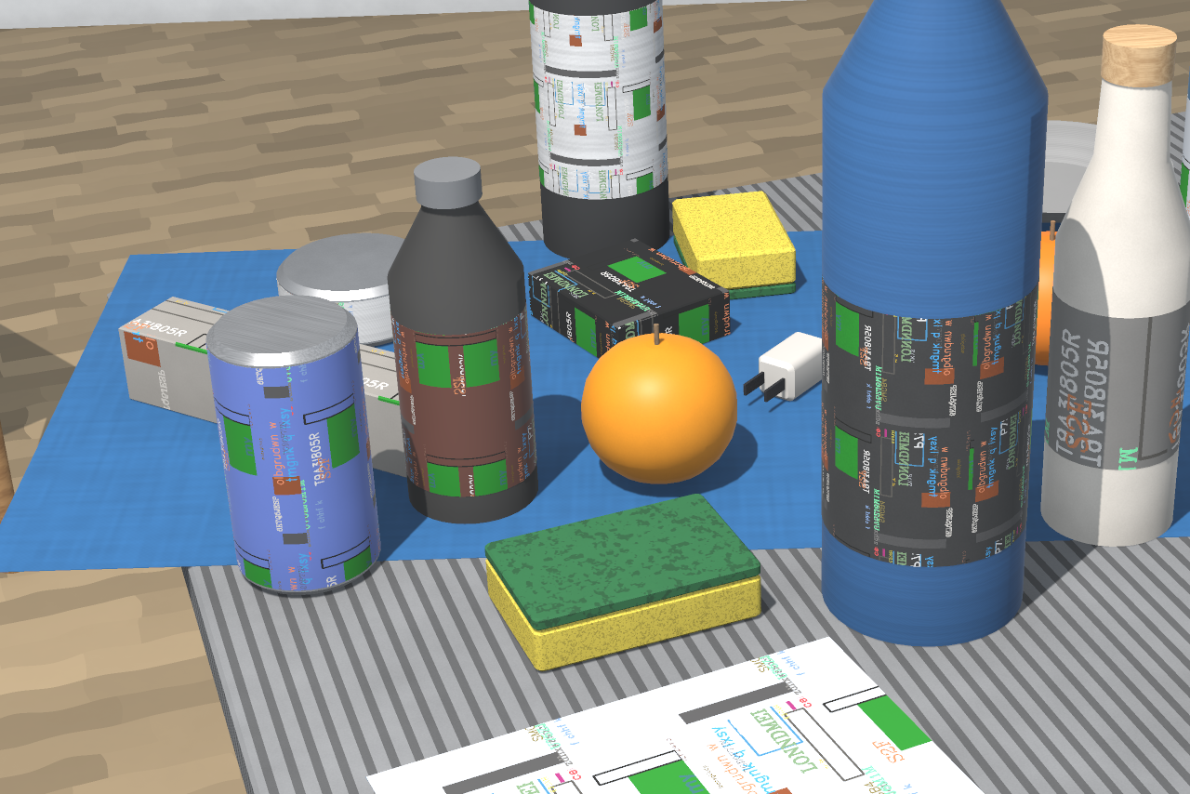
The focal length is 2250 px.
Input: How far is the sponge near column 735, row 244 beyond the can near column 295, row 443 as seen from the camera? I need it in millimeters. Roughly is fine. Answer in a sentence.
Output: The sponge near column 735, row 244 is farther by 289 mm.
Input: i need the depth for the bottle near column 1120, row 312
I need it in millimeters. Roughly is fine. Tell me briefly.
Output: 964 mm.
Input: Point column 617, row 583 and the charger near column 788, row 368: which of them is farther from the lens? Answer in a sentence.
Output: The more distant is the charger near column 788, row 368.
